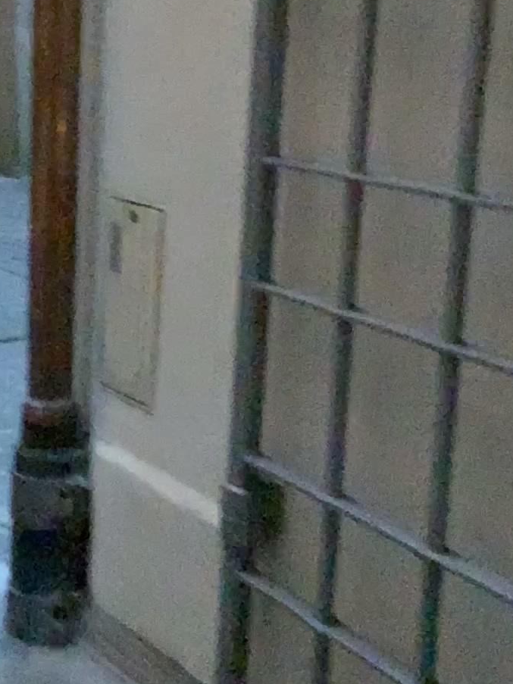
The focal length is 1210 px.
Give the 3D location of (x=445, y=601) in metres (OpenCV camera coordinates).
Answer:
(0.20, 0.28, 1.36)

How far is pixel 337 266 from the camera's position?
1.39 metres

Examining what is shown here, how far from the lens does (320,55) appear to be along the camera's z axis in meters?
1.36

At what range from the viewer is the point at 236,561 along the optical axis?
165cm

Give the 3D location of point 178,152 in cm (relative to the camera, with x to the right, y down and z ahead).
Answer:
(-11, -26, 165)

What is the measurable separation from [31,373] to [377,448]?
0.64 meters

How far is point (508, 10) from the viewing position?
1175mm

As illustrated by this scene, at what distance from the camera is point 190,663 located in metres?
1.73

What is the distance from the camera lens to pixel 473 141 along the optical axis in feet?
4.00

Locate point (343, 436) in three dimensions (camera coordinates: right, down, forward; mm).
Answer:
(102, 110, 1449)

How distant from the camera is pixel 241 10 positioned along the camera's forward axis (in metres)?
1.51

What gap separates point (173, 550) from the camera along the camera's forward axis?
5.70 ft

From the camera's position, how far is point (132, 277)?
70.0 inches
